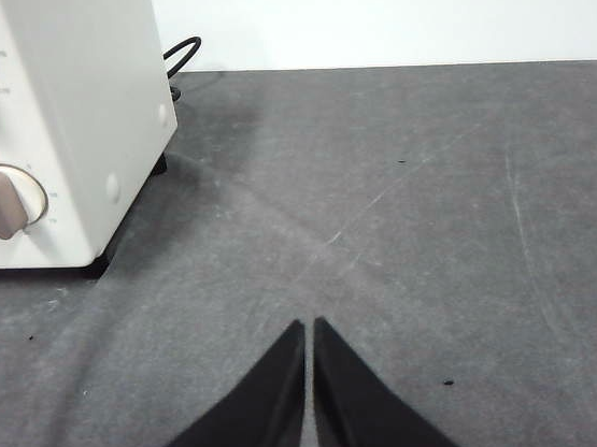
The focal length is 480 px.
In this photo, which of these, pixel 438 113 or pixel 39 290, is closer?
pixel 39 290

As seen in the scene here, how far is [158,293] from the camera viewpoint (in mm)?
313

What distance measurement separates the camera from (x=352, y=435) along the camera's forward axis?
0.07 m

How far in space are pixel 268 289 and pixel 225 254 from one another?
0.164ft

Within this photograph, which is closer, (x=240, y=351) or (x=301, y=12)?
(x=240, y=351)

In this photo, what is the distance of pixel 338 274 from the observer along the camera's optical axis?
321mm

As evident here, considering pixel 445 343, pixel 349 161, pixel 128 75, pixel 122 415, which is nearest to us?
pixel 122 415

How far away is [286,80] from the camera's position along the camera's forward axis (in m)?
0.65

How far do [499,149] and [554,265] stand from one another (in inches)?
6.74

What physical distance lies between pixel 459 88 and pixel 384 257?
35.3 cm

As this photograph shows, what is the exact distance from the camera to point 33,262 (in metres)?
0.29

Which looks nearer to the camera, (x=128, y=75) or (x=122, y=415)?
(x=122, y=415)

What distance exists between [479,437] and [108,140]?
0.879 ft

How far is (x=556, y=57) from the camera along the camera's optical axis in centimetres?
66.4

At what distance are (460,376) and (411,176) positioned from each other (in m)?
0.21

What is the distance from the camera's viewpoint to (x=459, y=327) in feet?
0.91

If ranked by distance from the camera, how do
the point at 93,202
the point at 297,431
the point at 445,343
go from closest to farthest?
1. the point at 297,431
2. the point at 445,343
3. the point at 93,202

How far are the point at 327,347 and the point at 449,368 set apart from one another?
0.18m

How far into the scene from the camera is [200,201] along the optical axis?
403mm

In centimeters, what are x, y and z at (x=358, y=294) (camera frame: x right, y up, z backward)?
(3.8, -4.5, -30.4)

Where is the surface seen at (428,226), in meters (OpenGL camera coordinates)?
(0.098, -0.002, -0.362)

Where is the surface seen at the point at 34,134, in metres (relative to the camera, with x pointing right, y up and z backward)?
(-0.131, 0.044, -0.245)

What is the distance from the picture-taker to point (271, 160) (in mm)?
461
